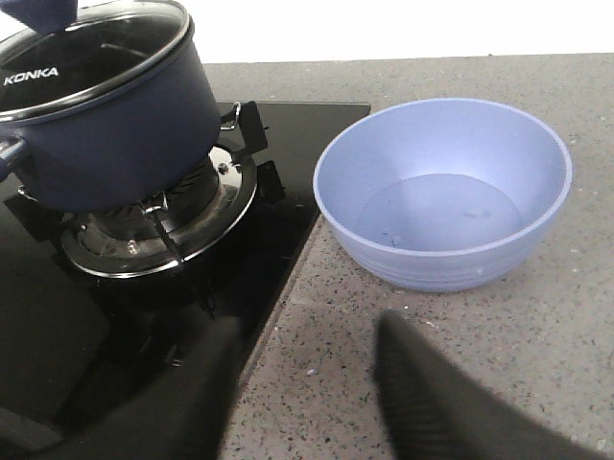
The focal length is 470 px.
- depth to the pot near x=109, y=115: 289mm
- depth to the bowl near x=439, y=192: 351mm
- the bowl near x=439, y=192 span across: 136mm
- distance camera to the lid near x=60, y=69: 289mm
